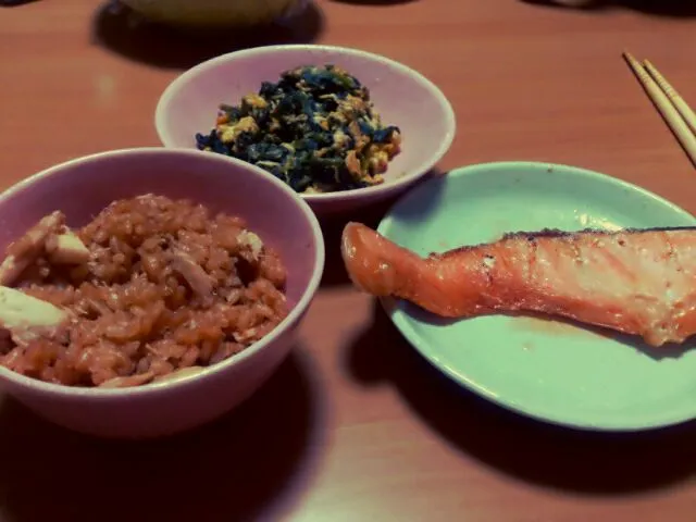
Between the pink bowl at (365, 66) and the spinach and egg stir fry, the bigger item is the pink bowl.
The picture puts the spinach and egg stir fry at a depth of 483 mm.
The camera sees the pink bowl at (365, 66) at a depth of 528 mm.
